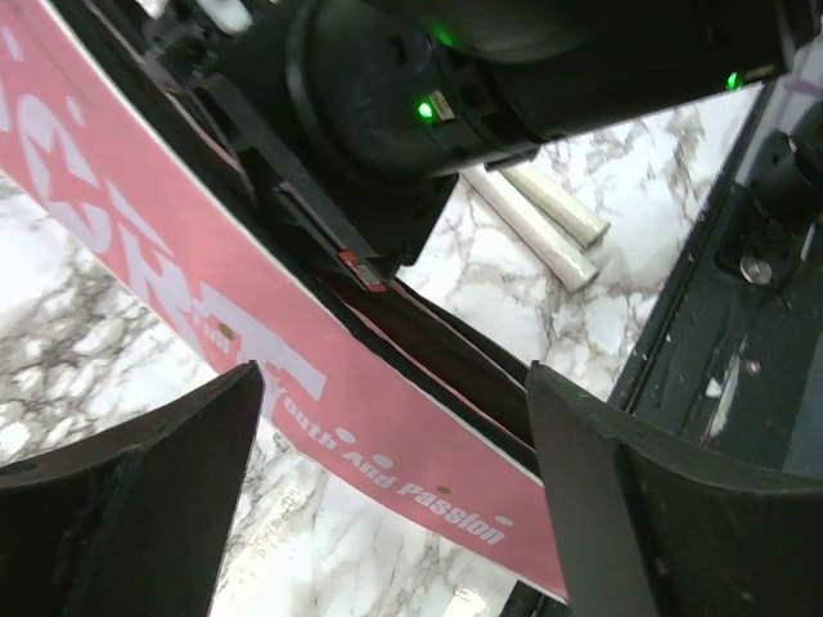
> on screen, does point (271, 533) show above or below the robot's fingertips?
Below
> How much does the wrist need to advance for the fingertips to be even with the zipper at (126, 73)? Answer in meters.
0.122 meters
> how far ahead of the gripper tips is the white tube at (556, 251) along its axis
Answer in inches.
9.7 inches
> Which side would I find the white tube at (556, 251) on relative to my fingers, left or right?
Right
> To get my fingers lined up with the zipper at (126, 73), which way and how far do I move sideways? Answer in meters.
0.110 meters to the left
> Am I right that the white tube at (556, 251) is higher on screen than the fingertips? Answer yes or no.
Yes
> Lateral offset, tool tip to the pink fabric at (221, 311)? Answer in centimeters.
9.5 centimeters to the left
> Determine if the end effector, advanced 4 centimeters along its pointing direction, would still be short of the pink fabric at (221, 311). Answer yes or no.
Yes
